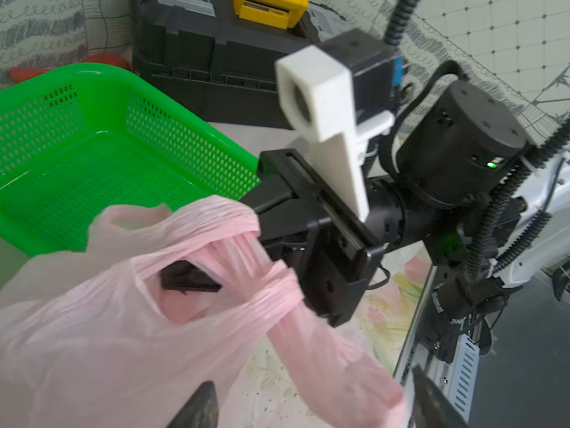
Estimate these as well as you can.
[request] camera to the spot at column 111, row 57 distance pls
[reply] roughly 64.8 cm
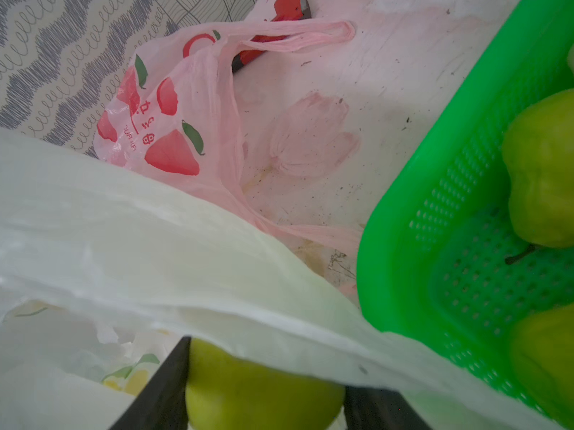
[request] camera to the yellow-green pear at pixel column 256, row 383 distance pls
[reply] roughly 7.5 cm
